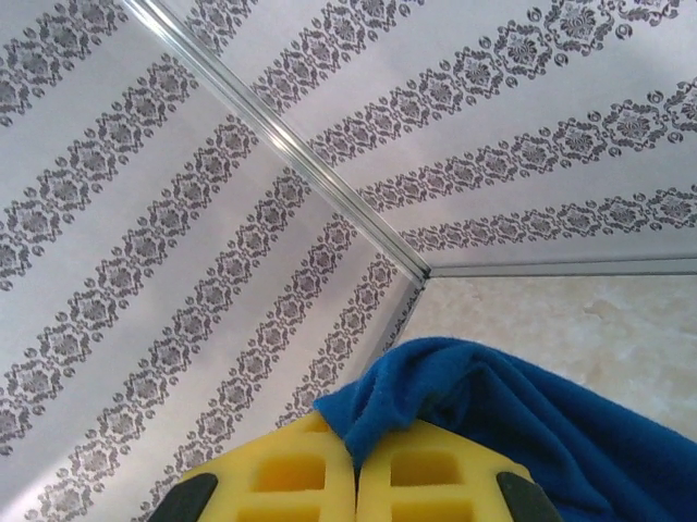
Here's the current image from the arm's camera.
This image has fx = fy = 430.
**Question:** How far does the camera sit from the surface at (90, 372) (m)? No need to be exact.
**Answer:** 0.63

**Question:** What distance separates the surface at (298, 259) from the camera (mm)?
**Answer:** 824

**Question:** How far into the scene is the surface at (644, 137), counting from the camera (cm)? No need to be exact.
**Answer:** 46

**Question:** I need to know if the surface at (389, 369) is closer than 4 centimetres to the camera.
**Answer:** no

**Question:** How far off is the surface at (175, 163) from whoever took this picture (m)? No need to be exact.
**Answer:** 0.70

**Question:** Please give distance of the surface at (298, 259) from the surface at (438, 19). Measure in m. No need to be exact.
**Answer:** 0.48

